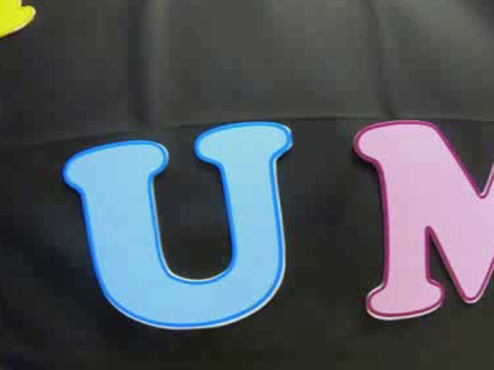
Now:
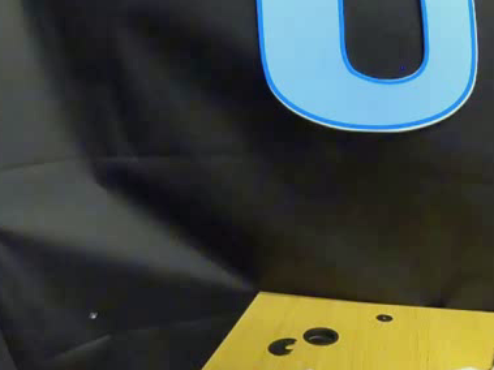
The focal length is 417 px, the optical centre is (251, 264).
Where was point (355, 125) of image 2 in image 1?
[182, 324]
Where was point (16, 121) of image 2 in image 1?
out of view
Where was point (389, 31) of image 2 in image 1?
[199, 229]
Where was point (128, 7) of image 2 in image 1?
out of view
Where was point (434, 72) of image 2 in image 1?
[244, 266]
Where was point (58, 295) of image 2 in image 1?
out of view
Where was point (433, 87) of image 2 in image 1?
[245, 281]
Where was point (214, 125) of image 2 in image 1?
[73, 318]
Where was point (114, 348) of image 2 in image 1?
out of view
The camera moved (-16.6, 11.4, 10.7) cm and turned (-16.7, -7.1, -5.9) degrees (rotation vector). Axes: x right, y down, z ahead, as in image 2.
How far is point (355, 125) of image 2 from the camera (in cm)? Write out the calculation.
In image 1: (182, 324)
Lens distortion: too large to triangulate
Depth by eye ≈ 51.8 cm
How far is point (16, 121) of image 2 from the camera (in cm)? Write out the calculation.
In image 1: out of view, so can't triangulate
Depth by eye ≈ 56.0 cm
